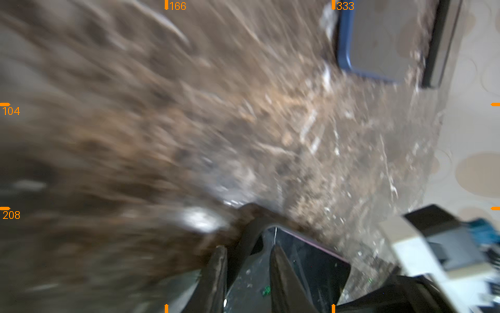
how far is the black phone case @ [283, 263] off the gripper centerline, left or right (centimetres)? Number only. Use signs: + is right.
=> 1.7
